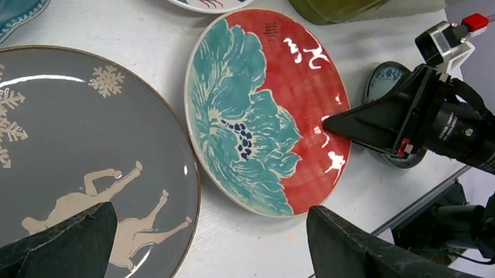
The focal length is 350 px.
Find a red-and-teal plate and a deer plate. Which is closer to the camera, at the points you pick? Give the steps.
Red-and-teal plate: pixel (264, 111), depth ≈ 37.1 cm
Deer plate: pixel (50, 179), depth ≈ 26.3 cm
Compare the depths: 26.3 < 37.1
Closer to the camera: deer plate
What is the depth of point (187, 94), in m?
0.302
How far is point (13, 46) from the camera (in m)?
0.261
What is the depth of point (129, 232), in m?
0.287
